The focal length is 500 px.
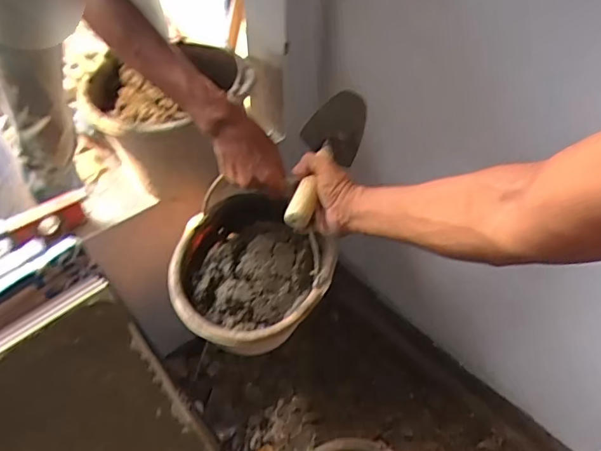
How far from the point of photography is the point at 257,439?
107.9cm

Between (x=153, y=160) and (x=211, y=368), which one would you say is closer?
(x=153, y=160)

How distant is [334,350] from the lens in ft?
3.986

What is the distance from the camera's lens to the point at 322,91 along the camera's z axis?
3.765ft

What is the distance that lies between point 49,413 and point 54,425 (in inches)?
0.84

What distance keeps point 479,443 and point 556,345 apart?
0.368 metres

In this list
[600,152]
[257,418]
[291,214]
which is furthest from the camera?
[257,418]

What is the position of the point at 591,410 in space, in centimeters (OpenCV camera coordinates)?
(56.5, 35.8, 92.6)

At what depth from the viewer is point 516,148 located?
28.55 inches

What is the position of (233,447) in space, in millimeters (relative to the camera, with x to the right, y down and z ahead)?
(-141, 471, 1065)

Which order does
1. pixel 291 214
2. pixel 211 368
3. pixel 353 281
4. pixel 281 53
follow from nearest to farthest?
pixel 291 214
pixel 281 53
pixel 211 368
pixel 353 281

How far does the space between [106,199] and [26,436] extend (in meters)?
0.397

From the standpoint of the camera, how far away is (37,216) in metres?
0.780

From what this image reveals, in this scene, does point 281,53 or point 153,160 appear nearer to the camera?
point 153,160

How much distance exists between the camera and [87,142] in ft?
4.517

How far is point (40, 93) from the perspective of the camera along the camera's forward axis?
0.872 metres

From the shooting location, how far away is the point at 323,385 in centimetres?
119.3

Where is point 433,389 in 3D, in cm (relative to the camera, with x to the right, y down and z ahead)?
(32.6, 40.1, 119.2)

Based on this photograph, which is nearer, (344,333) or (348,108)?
(348,108)

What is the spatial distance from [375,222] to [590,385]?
657 mm

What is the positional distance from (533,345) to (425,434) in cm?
37.0

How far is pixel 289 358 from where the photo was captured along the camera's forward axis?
1.200 m

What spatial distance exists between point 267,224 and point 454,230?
0.464 m
